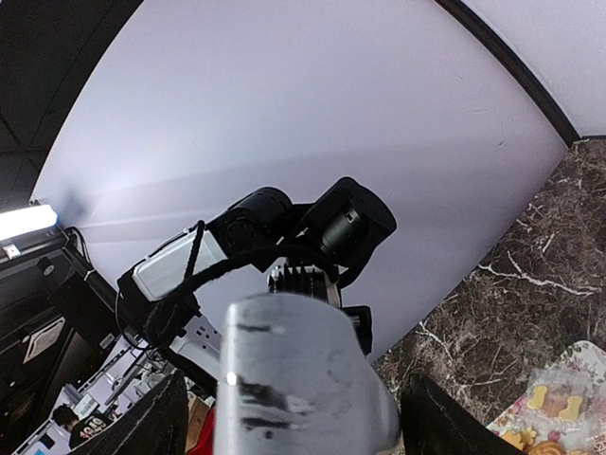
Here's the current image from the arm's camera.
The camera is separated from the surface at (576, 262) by 330 millimeters.
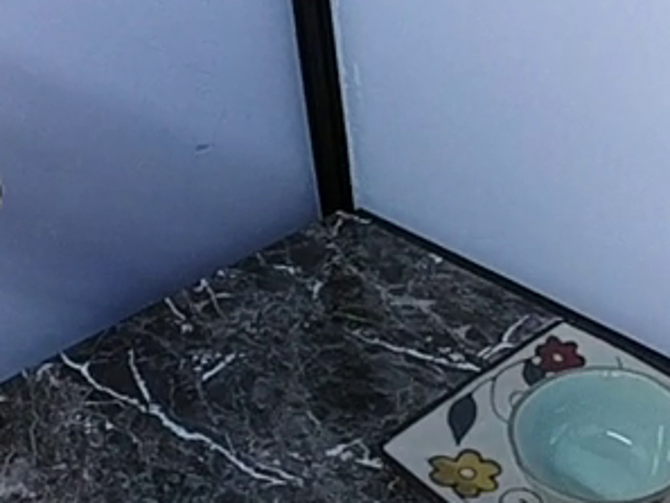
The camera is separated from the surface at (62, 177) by 694 millimeters.
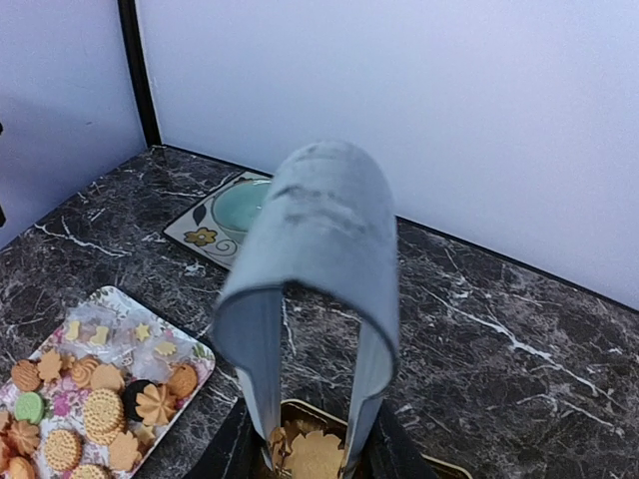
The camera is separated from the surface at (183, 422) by 293 millimeters.
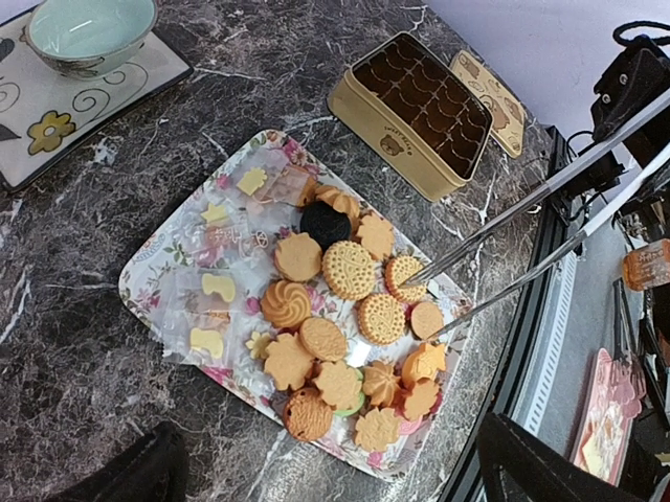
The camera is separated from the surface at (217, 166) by 307 millimeters.
